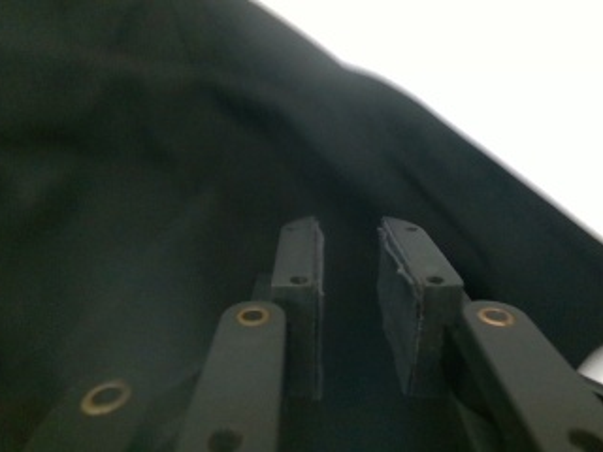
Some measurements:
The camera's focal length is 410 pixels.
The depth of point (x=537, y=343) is 5.9 cm.
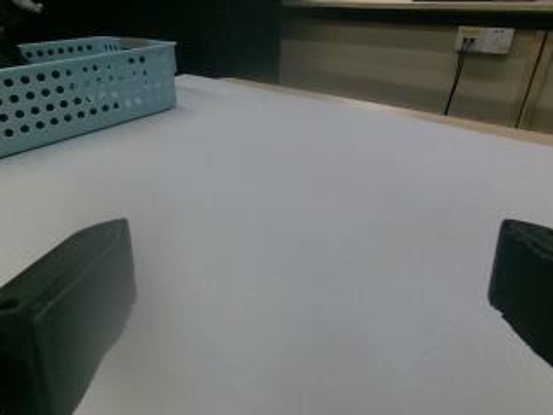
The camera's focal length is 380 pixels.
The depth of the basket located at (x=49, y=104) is 40.3 cm.
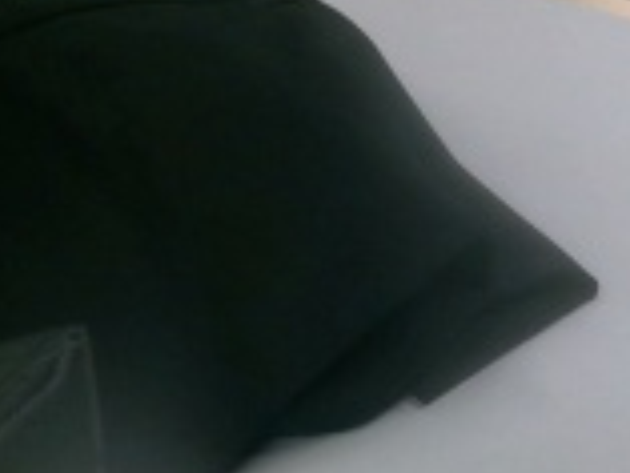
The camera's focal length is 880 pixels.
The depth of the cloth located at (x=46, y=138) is 21.1 cm.
